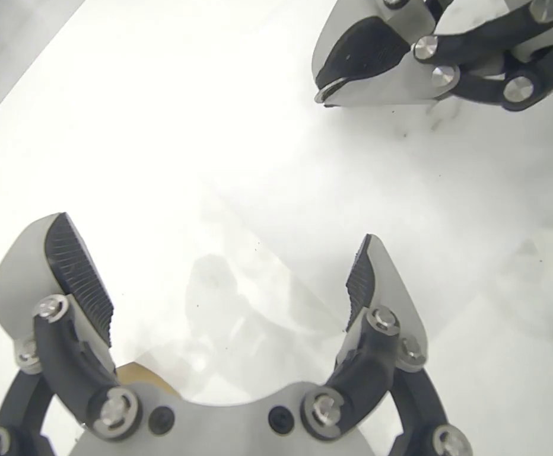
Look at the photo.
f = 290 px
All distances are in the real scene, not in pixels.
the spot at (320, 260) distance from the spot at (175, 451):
5.5 in
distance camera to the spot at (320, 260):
7.2 in
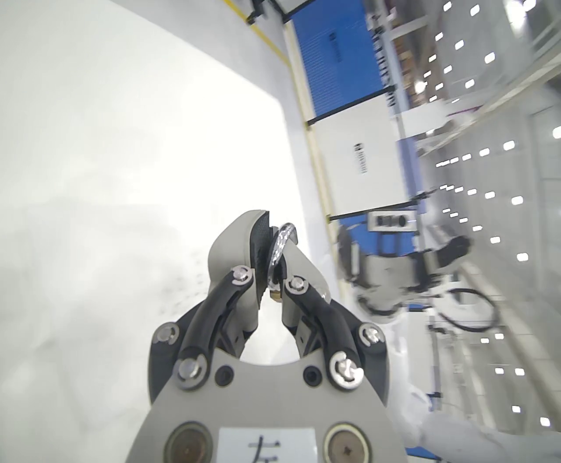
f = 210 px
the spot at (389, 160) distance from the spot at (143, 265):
115.7 in
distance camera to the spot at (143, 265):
8.9 in
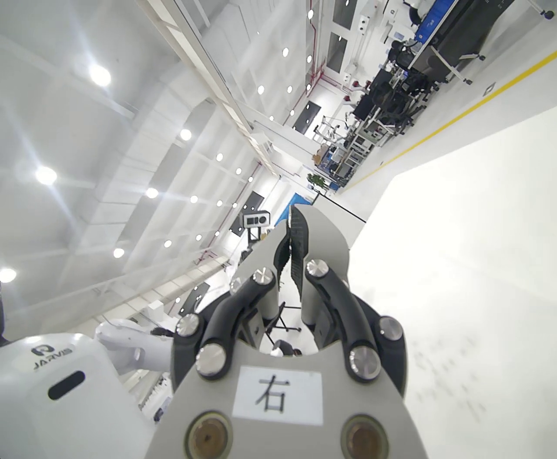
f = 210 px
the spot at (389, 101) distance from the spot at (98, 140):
202.4 in
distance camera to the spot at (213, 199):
233.0 in
